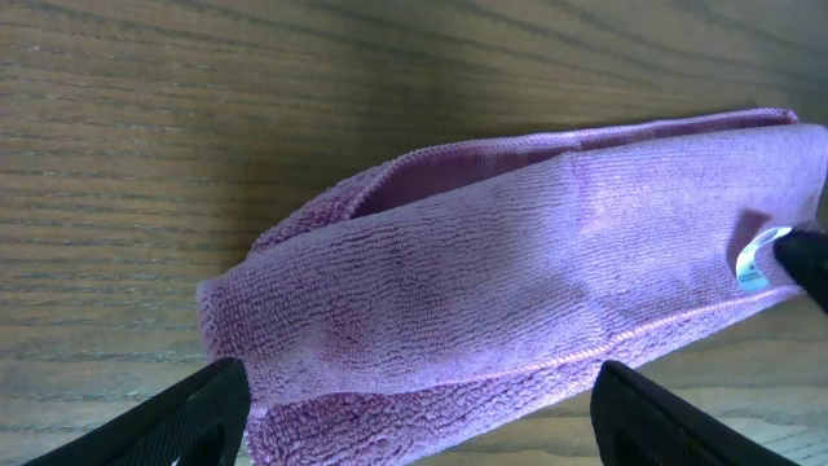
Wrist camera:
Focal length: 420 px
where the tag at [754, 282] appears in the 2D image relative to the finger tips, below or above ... above
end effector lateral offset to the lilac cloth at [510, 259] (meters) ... right by 0.032
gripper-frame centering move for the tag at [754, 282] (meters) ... right by 0.169, down by 0.041
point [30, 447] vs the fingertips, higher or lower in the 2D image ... lower
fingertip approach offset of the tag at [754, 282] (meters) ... 0.106
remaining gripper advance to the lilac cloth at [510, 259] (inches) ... 2.1
